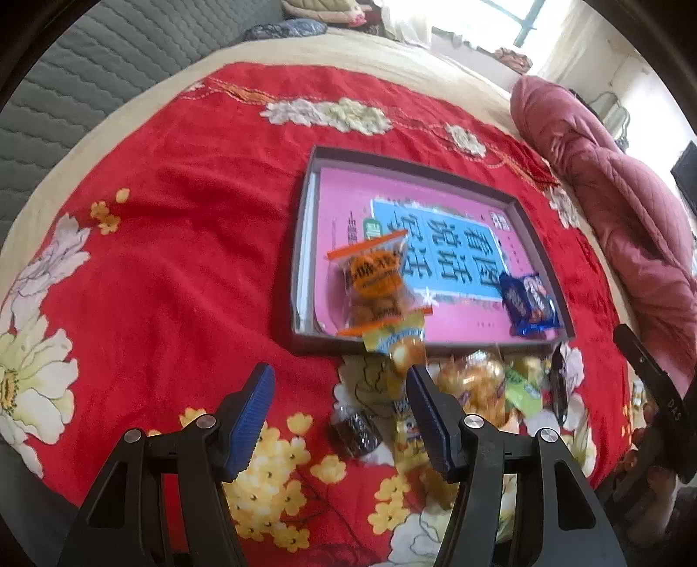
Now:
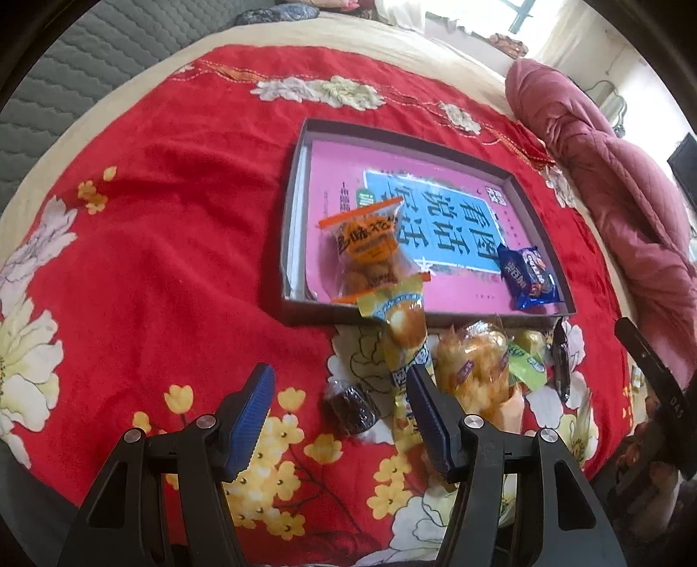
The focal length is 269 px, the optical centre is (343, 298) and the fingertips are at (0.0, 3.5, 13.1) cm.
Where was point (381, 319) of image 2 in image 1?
[384, 353]
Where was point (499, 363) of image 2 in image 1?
[495, 392]
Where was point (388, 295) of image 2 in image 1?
[391, 331]
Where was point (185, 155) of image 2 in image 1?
[197, 181]
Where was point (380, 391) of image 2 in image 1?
[383, 417]
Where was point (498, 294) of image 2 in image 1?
[499, 321]
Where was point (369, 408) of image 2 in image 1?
[371, 432]
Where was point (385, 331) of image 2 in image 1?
[388, 364]
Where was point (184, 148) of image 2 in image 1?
[195, 173]
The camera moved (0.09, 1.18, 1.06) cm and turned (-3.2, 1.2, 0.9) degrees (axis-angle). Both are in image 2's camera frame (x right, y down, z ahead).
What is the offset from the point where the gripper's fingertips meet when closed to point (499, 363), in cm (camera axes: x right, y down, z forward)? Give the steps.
Same point in image 1: (495, 392)
Lens distortion: too large to triangulate
Depth by eye ≈ 15.8 cm
Right of the camera ≈ 10.6 cm
Down from the camera ≈ 4.4 cm
Offset = (right, down, depth) − fingertips = (10.6, 4.4, 15.8) − (0.0, 3.5, 13.1) = (10.6, 0.9, 2.7) cm
Is that point where the fingertips would close? no
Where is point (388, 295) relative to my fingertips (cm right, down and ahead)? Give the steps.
Same point in image 1: (391, 331)
Lens distortion: small
With the camera's turn undone = (391, 331) rotated by (3.2, -1.2, -0.9) degrees = (385, 315)
Disparity in y = 315 − 295 = 20 px
Pixels from centre = 315 − 298 = 17 px
Depth = (focal length × move down − pixels from centre × move ahead) / disparity = (269 × 1.18 − 17 × 1.06) / 20 = (317.42 − 18.02) / 20 = 299.4 / 20 = 15.0 cm
Right of the camera = (x − centre x) × depth / focal length = (388 − 343) × 15.0 / 269 = 2.5 cm
Down from the camera = (y − centre y) × depth / focal length = (295 − 298) × 15.0 / 269 = -0.2 cm
Offset = (right, down, depth) − fingertips = (2.5, -0.2, 15.0) − (0.0, 3.5, 13.1) = (2.5, -3.7, 1.9) cm
Is that point where the fingertips would close? no
